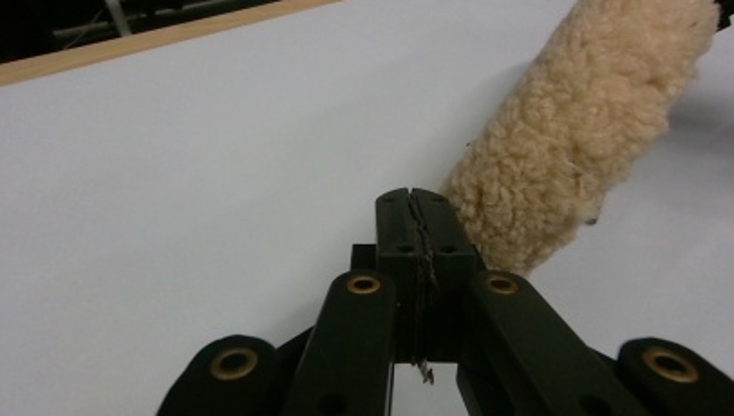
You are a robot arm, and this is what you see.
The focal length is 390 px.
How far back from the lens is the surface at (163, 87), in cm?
Depth: 29.6 centimetres.
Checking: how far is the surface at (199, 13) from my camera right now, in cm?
It's 183.0 centimetres away.
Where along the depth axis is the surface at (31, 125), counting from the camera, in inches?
Depth: 10.3 inches.
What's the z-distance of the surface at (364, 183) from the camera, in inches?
Looks like 9.0 inches.
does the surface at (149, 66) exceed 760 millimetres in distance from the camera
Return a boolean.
false
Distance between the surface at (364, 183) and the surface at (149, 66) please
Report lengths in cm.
Roughly 22.2 centimetres.
